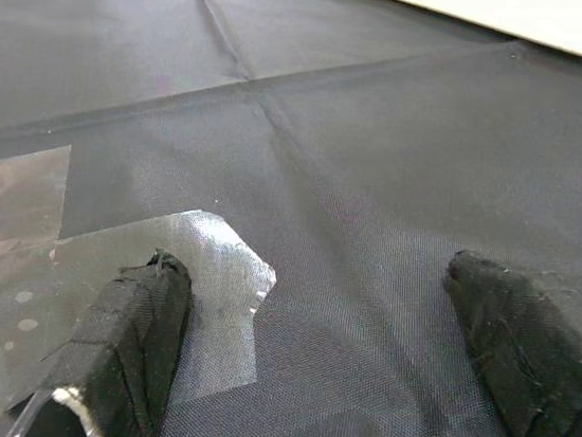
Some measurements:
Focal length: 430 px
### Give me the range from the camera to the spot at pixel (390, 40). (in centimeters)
Roughly 23.1 centimeters.

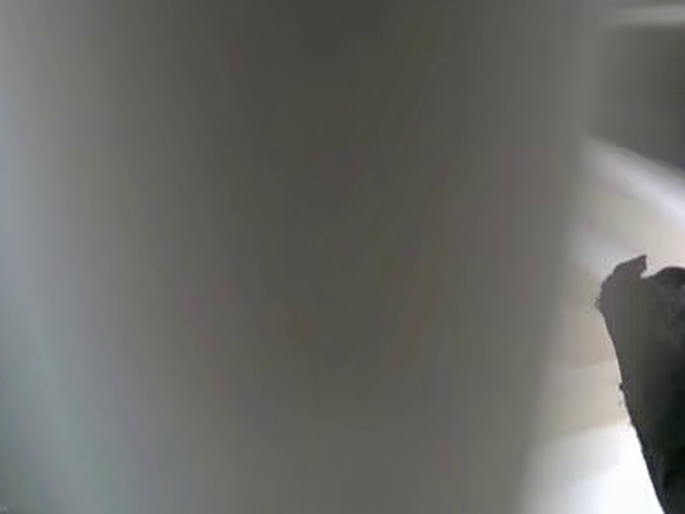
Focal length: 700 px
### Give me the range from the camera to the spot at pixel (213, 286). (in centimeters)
Roughly 8.4 centimeters.

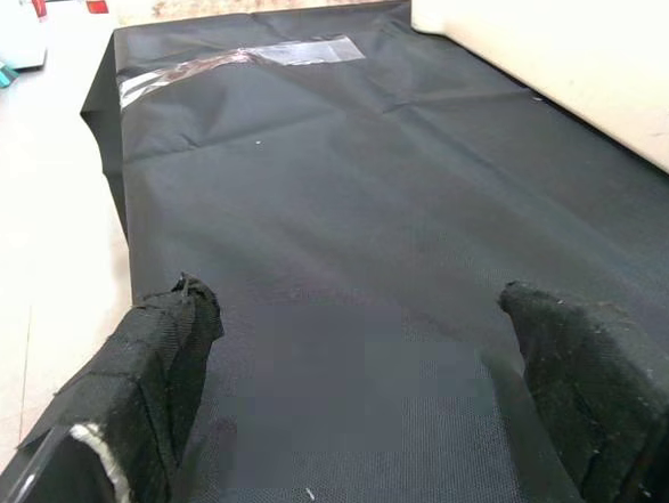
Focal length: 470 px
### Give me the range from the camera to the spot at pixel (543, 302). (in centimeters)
Roughly 9.0 centimeters.

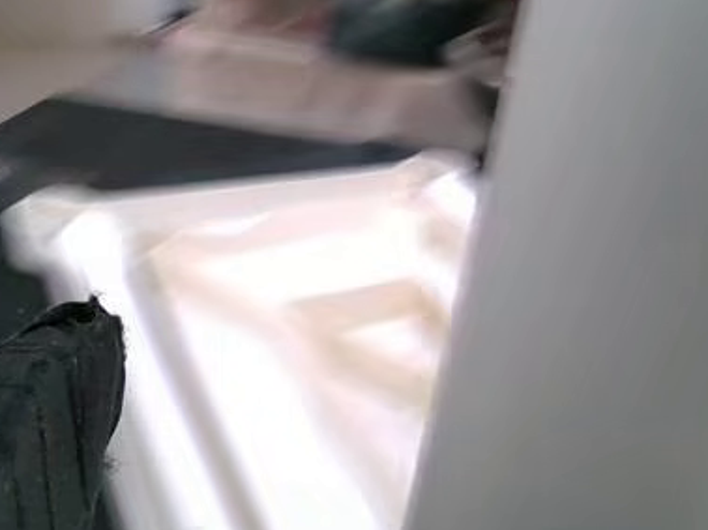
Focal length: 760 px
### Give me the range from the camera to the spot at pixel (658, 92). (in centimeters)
Roughly 4.2 centimeters.

